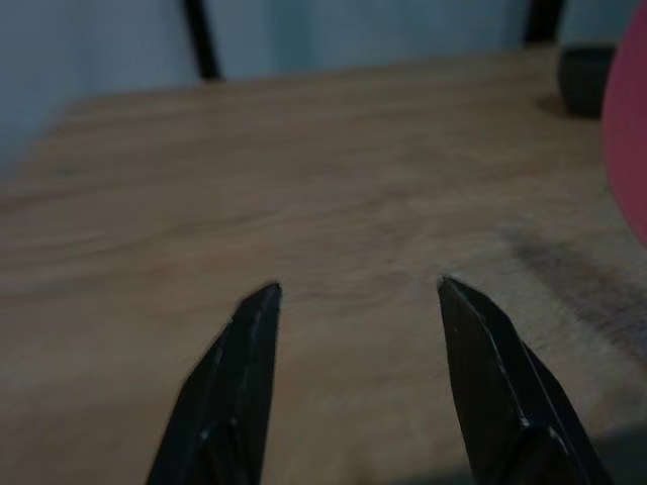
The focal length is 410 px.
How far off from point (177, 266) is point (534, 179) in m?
0.31

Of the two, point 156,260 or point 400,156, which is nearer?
point 156,260

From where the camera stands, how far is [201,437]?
62mm

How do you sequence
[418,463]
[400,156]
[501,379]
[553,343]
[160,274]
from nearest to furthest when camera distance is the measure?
[501,379] < [418,463] < [553,343] < [160,274] < [400,156]

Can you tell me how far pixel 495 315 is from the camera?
0.278 ft

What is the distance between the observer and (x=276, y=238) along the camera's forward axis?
318 millimetres

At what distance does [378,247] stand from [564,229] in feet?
0.46

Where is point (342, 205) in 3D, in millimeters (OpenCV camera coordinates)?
(13, -30, 347)

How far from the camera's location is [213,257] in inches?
12.05

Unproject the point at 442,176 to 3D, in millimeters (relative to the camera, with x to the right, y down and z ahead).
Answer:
(105, -60, 376)

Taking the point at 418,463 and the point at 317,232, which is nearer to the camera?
the point at 418,463

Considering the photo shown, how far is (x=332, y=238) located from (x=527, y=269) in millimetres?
138

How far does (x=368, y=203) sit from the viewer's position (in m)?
0.35

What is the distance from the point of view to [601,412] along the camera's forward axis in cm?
19.9

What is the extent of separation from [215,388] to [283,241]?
246 millimetres

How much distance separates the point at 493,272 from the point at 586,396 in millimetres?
93

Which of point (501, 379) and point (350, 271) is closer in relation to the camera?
point (501, 379)

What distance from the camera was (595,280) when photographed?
26.7 cm

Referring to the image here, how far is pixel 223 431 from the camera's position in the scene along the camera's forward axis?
65 mm

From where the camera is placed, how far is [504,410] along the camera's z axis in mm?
70

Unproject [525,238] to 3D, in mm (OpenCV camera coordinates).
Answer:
(146, -2, 302)

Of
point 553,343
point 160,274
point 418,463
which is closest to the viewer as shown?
point 418,463

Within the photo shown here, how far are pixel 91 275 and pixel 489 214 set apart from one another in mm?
307
